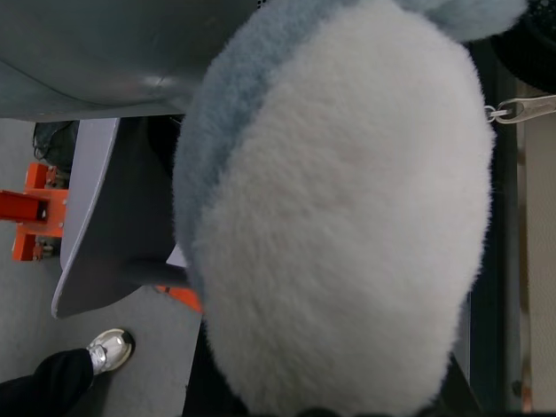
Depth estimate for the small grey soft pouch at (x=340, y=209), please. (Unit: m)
Its depth is about 0.056m.
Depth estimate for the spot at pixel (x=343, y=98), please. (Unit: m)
Its depth is about 0.057m.
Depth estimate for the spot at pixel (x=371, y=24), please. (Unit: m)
Its depth is about 0.060m.
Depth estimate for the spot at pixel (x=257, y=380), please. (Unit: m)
Its depth is about 0.057m.
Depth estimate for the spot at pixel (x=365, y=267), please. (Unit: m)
Its depth is about 0.054m.
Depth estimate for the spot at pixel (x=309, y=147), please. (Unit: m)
Its depth is about 0.057m.
